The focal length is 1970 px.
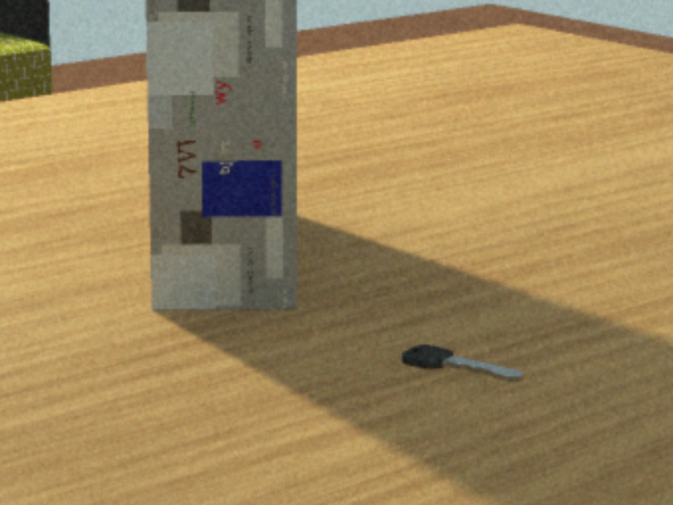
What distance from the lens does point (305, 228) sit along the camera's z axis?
98.2 cm

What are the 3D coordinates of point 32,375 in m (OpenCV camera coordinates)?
(-0.120, 0.048, 0.780)

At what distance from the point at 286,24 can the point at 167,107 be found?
0.202ft

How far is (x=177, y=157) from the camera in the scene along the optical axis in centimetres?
83.8

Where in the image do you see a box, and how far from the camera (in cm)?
(222, 46), 82.4 cm

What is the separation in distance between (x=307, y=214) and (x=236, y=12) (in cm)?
20.4

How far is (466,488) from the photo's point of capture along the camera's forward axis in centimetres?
67.6

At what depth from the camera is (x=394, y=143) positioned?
1156mm

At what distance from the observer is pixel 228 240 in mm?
849

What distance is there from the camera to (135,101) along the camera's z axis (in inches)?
49.73

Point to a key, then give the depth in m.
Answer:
[446, 357], 0.792 m

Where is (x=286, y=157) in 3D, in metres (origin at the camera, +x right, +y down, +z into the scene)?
(-0.022, -0.040, 0.839)

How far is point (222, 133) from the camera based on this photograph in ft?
2.740

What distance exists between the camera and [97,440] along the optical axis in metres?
0.715

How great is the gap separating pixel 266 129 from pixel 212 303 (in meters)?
0.081
